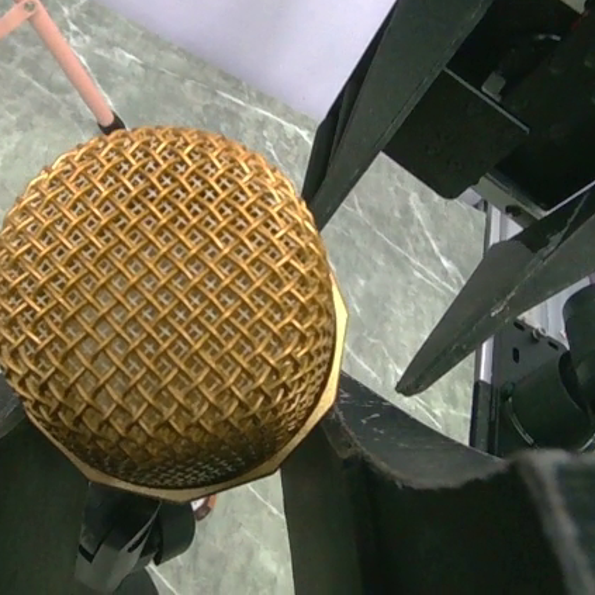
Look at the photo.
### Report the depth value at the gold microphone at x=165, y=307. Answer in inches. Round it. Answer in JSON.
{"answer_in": 3}

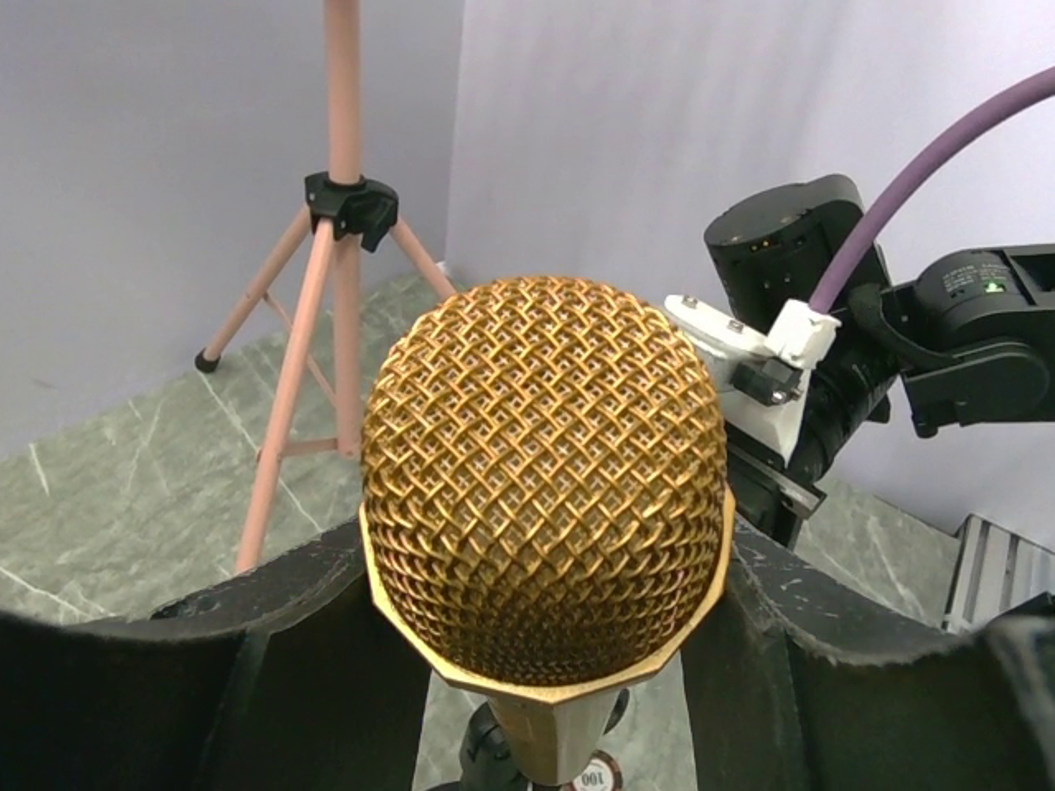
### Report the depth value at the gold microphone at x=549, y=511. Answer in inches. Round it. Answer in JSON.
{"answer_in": 3}

